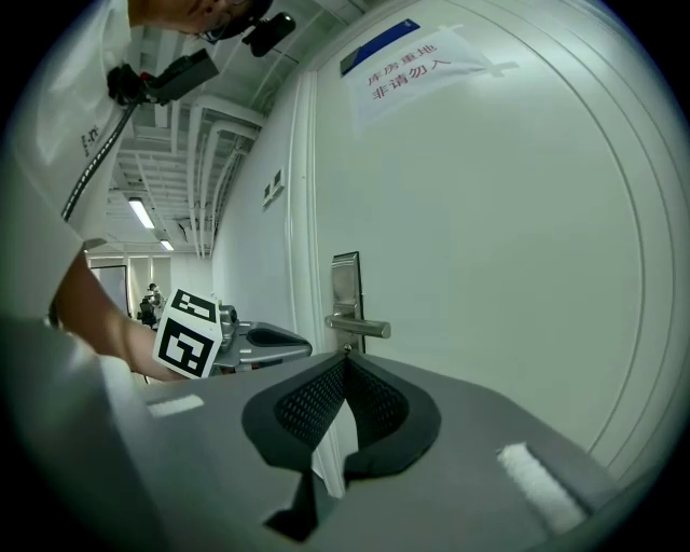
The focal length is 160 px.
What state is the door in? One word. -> Shut
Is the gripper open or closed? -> The gripper's fingertips are together, so it looks closed.
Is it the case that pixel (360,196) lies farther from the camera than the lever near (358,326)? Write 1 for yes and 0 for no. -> 1
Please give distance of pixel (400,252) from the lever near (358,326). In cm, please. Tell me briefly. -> Somewhere around 12.9 centimeters.
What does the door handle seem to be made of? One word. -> Metal
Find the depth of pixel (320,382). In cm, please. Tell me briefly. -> 7.7 centimeters or so.
